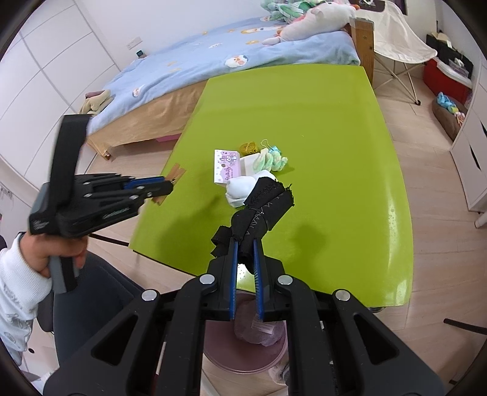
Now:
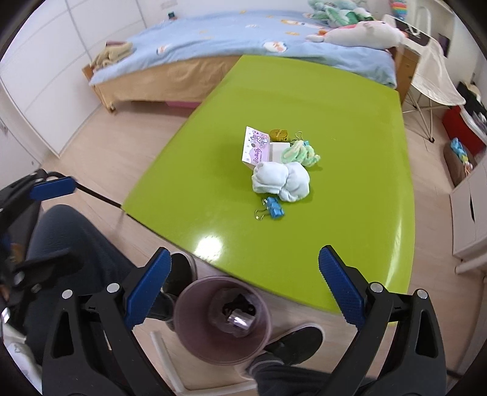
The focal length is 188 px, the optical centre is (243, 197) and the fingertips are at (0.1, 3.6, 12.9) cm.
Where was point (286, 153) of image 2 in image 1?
[255, 164]
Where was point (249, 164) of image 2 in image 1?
[222, 184]
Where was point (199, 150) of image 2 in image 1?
[182, 181]
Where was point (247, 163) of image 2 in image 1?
[220, 183]
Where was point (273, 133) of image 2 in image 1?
[242, 148]
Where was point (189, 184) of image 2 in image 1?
[179, 213]
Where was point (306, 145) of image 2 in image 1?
[272, 151]
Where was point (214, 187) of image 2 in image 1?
[201, 211]
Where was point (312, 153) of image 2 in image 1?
[278, 157]
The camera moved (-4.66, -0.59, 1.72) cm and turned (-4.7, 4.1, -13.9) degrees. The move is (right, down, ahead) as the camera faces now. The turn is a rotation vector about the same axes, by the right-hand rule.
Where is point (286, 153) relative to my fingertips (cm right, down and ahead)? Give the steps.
Match in image 1: (255, 164)
Lens distortion: small
Without the rotation = (255, 164) rotated by (4.7, -4.1, 13.9) degrees = (251, 150)
Shift in x = 251 - 286 = -35 px
Pixels from centre = 251 - 243 = 8 px
Depth = (focal length * move right - pixels from centre * move ahead) / shift = (188 * (-4.66) - 8 * 1.72) / (-35) = (-876.08 - 13.76) / (-35) = -889.84 / (-35) = 25.4 cm
Right of the camera ≈ 6.0 cm
Down from the camera ≈ -6.2 cm
Offset = (right, down, depth) - fingertips = (6.0, -6.2, 25.4) - (0.1, 3.6, 12.9) = (5.9, -9.8, 12.5) cm
Between the fingers? no
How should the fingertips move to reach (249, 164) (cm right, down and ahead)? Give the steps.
Match in image 1: (222, 184)
Lens distortion: small
Without the rotation = (222, 184) rotated by (4.7, -4.1, 13.9) degrees = (214, 162)
Shift in x = 214 - 249 = -35 px
Pixels from centre = 214 - 243 = -29 px
Depth = (focal length * move right - pixels from centre * move ahead) / shift = (188 * (-4.66) - (-29) * 1.72) / (-35) = (-876.08 - (-49.88)) / (-35) = -826.2 / (-35) = 23.6 cm
Right of the camera = (x - centre x) * depth / focal length = (249 - 243) * 23.6 / 188 = 0.8 cm
Down from the camera = (y - centre y) * depth / focal length = (164 - 197) * 23.6 / 188 = -4.1 cm
Offset = (right, down, depth) - fingertips = (0.8, -4.1, 23.6) - (0.1, 3.6, 12.9) = (0.7, -7.7, 10.7) cm
Between the fingers? no
